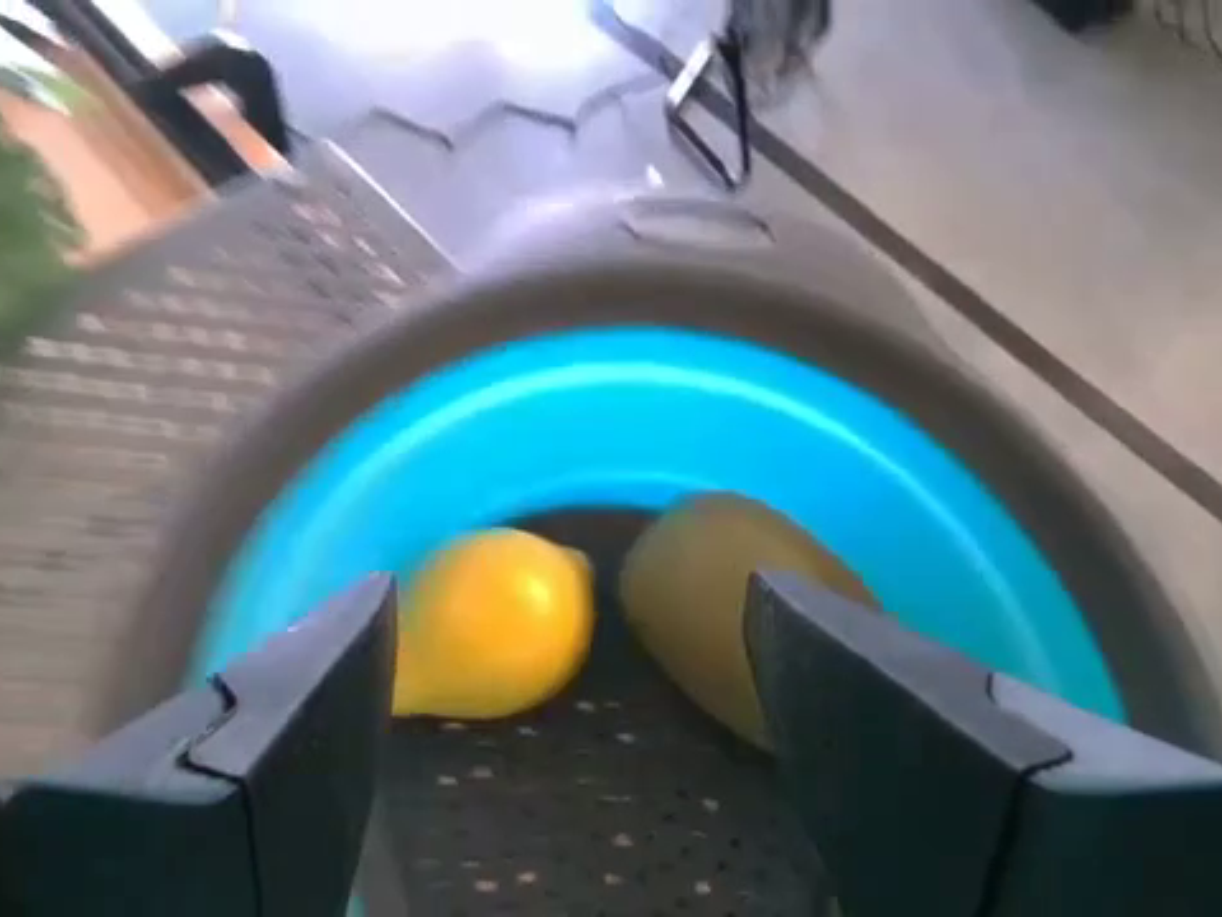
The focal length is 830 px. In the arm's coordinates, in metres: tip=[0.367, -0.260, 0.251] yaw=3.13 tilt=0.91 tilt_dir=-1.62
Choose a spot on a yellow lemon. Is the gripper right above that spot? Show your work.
Yellow lemon: pixel (490, 620)
Where the gripper would land: (530, 765)
Offset right in the picture ≈ -0.011 m
Offset up in the picture ≈ 0.025 m
Picture right, in the arm's axes = (cos(yaw), sin(yaw)) = (cos(3.13), sin(3.13)) = (-1.000, 0.012)
Picture up, in the arm's axes = (-sin(yaw), cos(yaw)) = (-0.012, -1.000)
Move = offset right × picture right + offset up × picture up = -0.011 × (-1.000, 0.012) + 0.025 × (-0.012, -1.000) = (0.011, -0.025) m
Target = tip + move = (0.367, -0.260) + (0.011, -0.025) = (0.378, -0.285) m
Length of the move = √(0.011² + (-0.025)²) = 0.027 m
Lined up (within 0.02 m)? 0.027 ≥ 0.02, so no
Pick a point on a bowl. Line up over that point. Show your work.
Bowl: pixel (645, 419)
Where the gripper would land: (530, 765)
Offset right in the picture ≈ 0.026 m
Offset up in the picture ≈ 0.075 m
Picture right, in the arm's axes = (cos(yaw), sin(yaw)) = (cos(3.13), sin(3.13)) = (-1.000, 0.012)
Picture up, in the arm's axes = (-sin(yaw), cos(yaw)) = (-0.012, -1.000)
Move = offset right × picture right + offset up × picture up = 0.026 × (-1.000, 0.012) + 0.075 × (-0.012, -1.000) = (-0.027, -0.075) m
Target = tip + move = (0.367, -0.260) + (-0.027, -0.075) = (0.340, -0.335) m
Length of the move = √((-0.027)² + (-0.075)²) = 0.080 m
Lined up before moving (within 0.02 m)? 0.080 ≥ 0.02, so no
